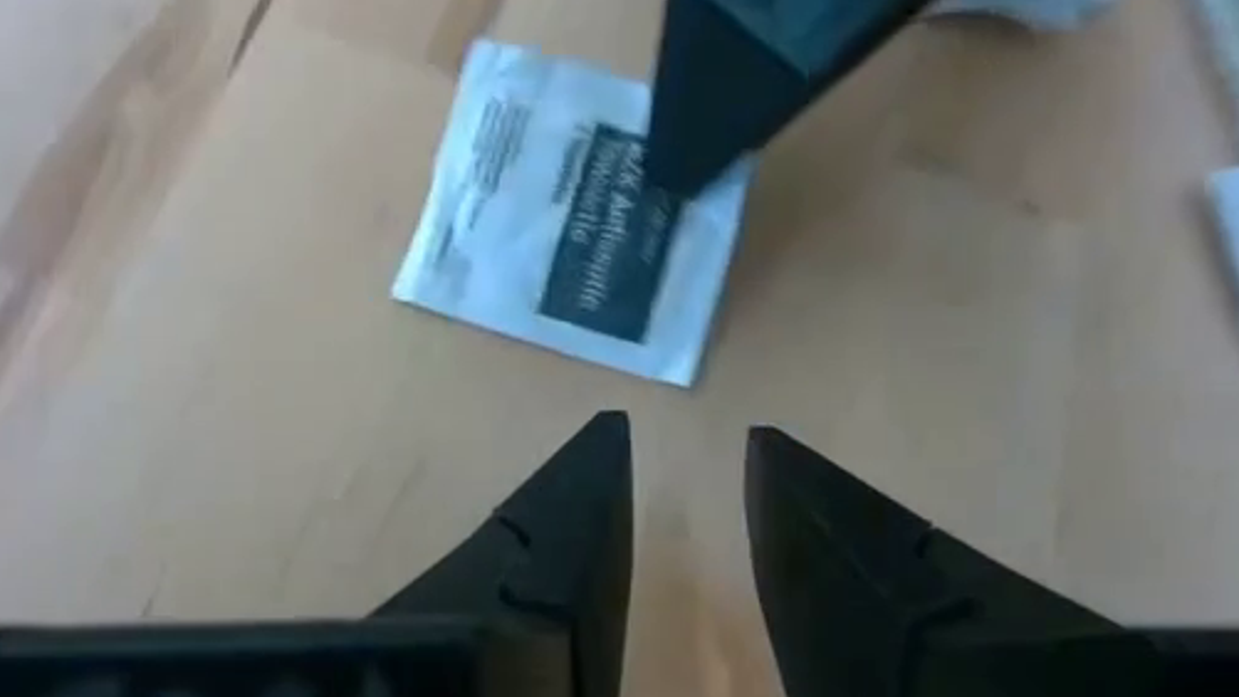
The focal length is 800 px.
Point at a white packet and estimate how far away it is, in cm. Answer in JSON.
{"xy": [565, 258], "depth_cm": 15.1}
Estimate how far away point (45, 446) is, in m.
0.130
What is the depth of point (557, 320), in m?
0.148
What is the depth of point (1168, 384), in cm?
16.1
